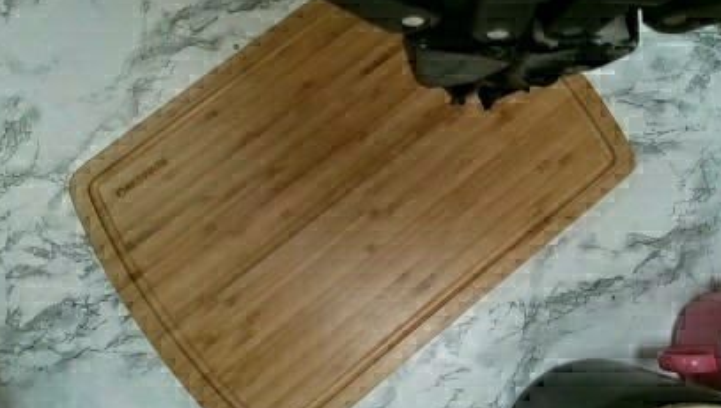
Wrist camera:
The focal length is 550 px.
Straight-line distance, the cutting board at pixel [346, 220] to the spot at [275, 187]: 3 inches.
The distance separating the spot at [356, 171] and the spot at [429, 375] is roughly 7 inches.
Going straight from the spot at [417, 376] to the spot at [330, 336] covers 3 inches.
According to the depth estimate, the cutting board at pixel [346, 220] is 18 inches from the camera.
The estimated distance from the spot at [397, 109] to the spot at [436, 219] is 4 inches.
